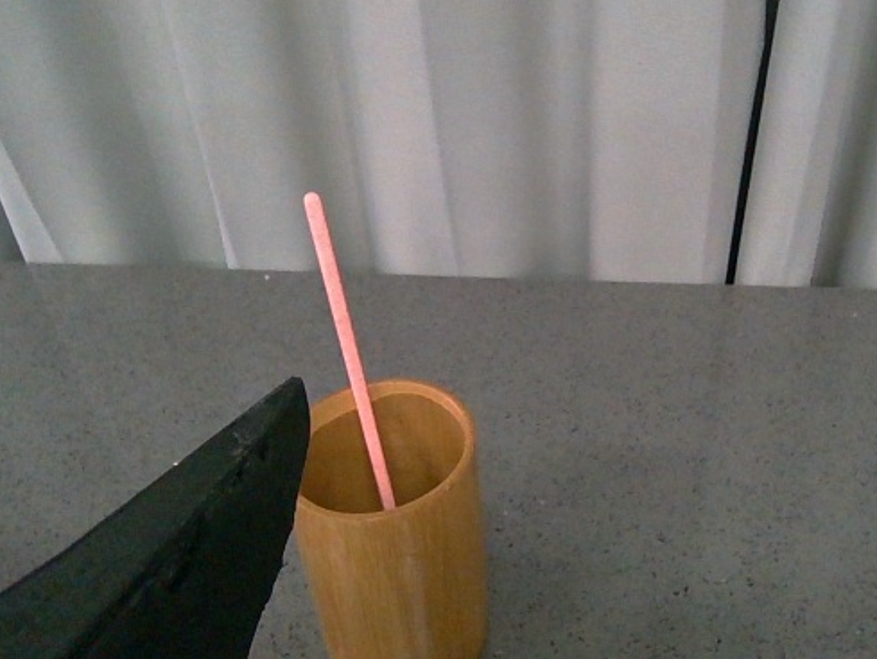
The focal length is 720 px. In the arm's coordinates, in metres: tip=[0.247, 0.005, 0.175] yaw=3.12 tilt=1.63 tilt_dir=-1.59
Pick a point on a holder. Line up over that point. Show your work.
Holder: at (390, 543)
Where the gripper would land: below the image
Error right in the image: about -0.065 m
Error up in the image: about 0.106 m
Image right, in the arm's axes = (cos(yaw), sin(yaw)) = (cos(3.12), sin(3.12)) = (-1.000, 0.022)
Image up, in the arm's axes = (-sin(yaw), cos(yaw)) = (-0.022, -1.000)
Move = error right * image right + error up * image up = -0.065 * (-1.000, 0.022) + 0.106 * (-0.022, -1.000) = (0.063, -0.107) m
New position = tip + move = (0.247, 0.005) + (0.063, -0.107) = (0.310, -0.102) m
Distance to move = sqrt(0.063^2 + (-0.107)^2) = 0.124 m
Lined up before the move (within 0.02 m)? 0.124 >= 0.02, so no
